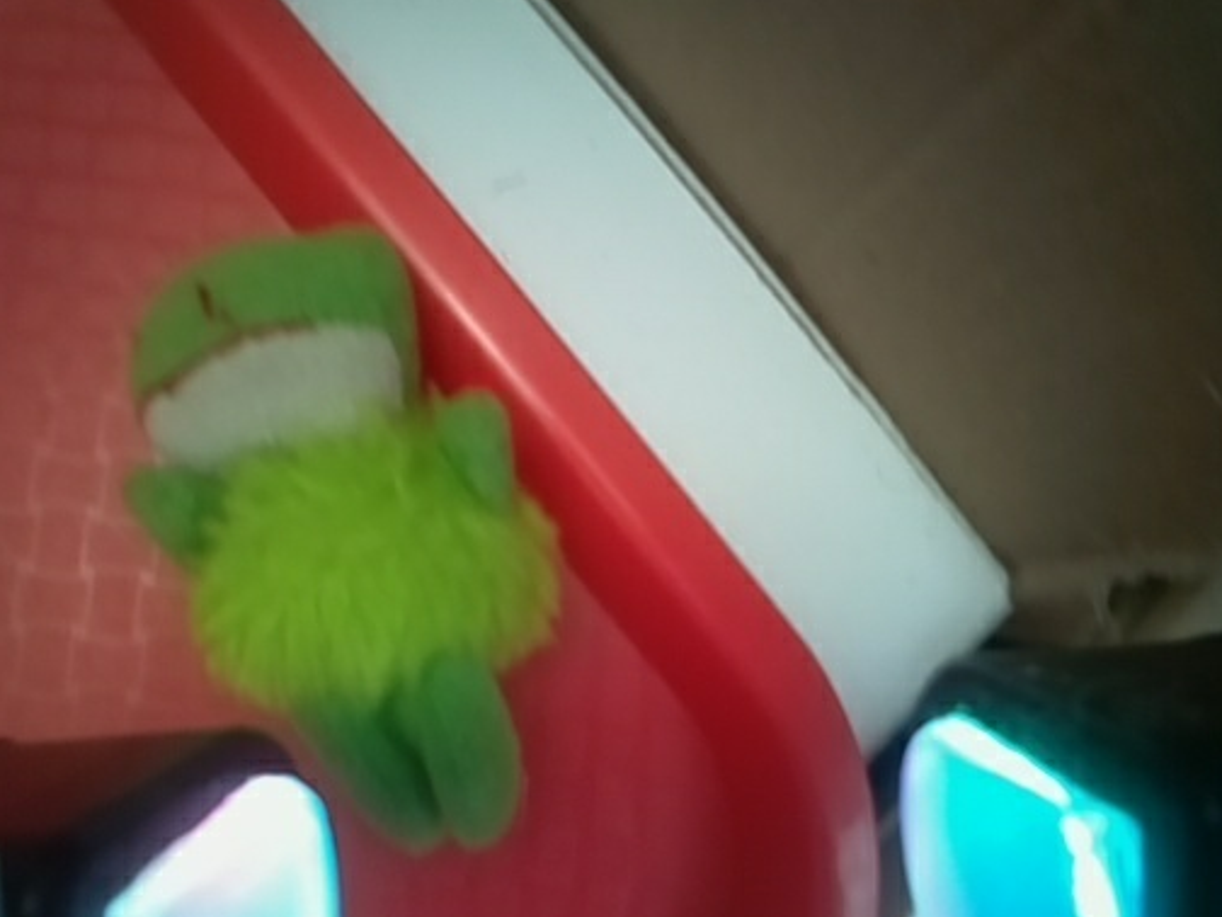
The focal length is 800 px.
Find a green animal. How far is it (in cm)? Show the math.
Position in the image: (352, 525)
Edges: (197, 629), (511, 466)
Size in pixels = sqrt((511 - 197)**2 + (629 - 466)**2) = 354 px
Physical size ~ 3.9 cm
Depth = focal length * physical size / size in pixels = 800 * 3.9 / 354 = 8.8 cm
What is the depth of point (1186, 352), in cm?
9.3
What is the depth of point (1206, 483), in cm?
10.2
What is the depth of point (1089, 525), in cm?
12.4
